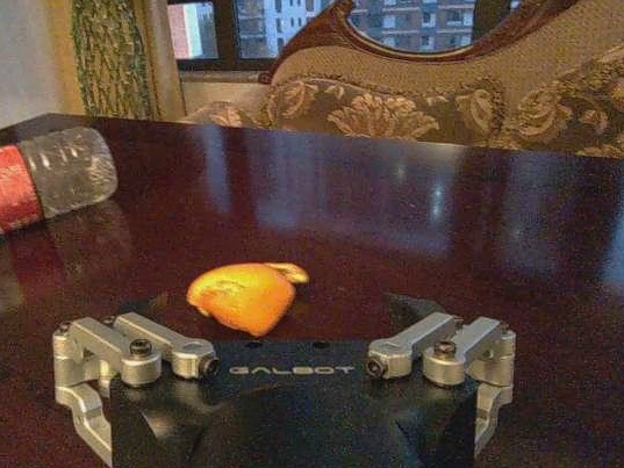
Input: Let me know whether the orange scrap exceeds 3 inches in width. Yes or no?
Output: No.
